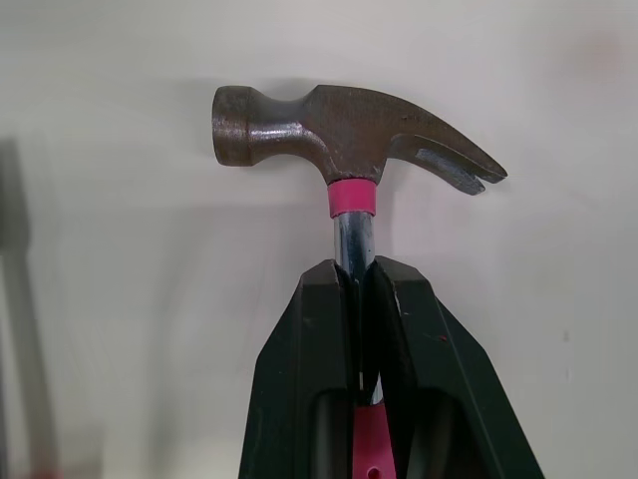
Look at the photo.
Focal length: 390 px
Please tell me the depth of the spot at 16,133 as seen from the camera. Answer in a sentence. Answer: The camera depth at the spot at 16,133 is 102 mm.
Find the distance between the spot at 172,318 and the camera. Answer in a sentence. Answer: The estimated depth of the spot at 172,318 from the camera is 101 mm.
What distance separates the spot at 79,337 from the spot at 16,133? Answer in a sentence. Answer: The spot at 79,337 and the spot at 16,133 are 56 mm apart.
